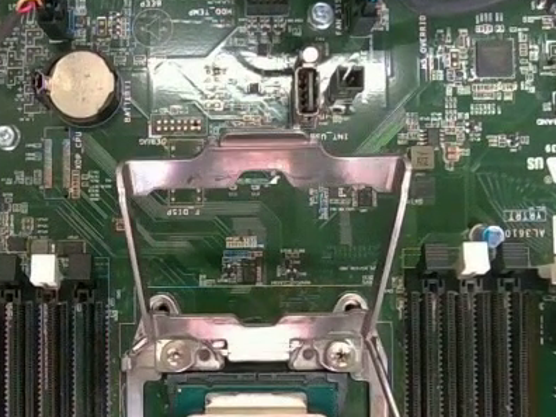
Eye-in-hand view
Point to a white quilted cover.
no white quilted cover in view
